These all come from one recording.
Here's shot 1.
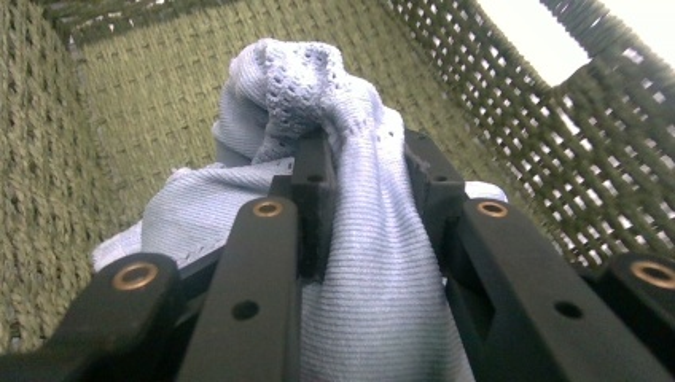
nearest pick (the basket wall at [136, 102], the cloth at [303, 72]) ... the cloth
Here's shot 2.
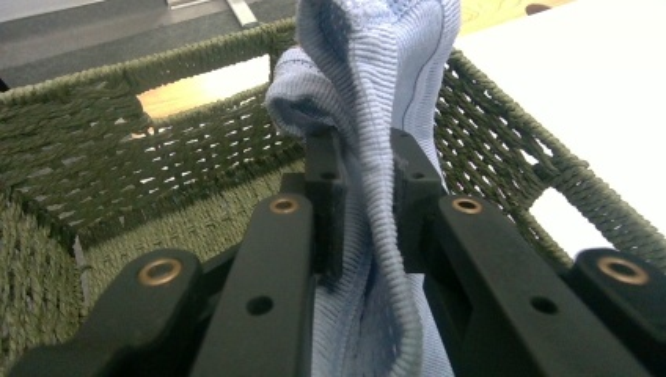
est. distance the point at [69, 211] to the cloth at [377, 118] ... 0.225 m
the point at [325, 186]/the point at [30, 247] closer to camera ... the point at [325, 186]
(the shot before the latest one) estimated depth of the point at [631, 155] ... 0.167 m
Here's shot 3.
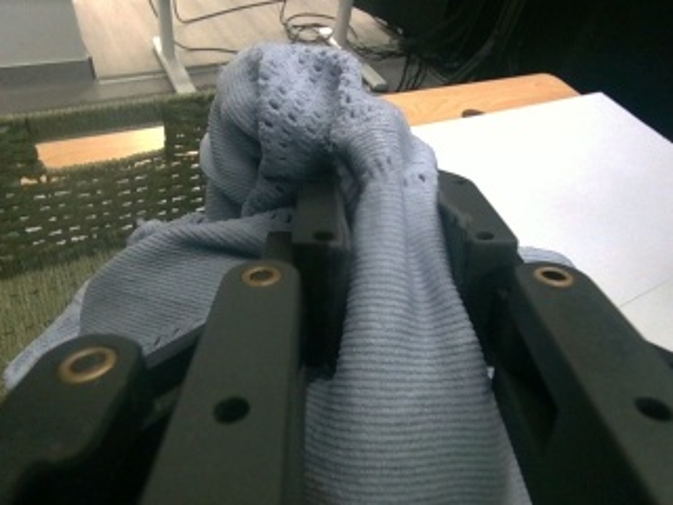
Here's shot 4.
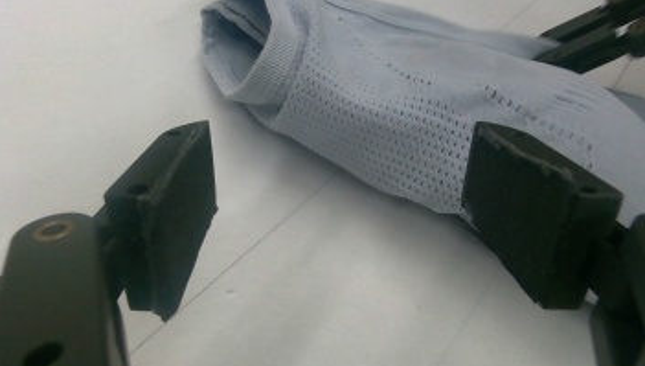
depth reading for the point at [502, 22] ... 0.322 m
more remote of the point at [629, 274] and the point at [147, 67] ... the point at [147, 67]
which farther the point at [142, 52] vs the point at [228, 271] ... the point at [142, 52]
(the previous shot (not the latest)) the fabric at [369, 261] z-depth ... 0.087 m
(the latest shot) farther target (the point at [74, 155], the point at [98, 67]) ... the point at [98, 67]
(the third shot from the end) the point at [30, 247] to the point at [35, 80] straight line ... 1.346 m
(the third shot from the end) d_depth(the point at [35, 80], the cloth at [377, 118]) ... 1.058 m
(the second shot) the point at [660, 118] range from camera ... 0.356 m
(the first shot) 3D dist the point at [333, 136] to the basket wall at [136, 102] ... 0.208 m
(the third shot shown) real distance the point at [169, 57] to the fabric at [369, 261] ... 1.874 m
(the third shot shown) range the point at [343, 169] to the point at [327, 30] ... 2.295 m
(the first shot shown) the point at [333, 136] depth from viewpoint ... 0.105 m
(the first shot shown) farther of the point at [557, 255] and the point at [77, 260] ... the point at [77, 260]
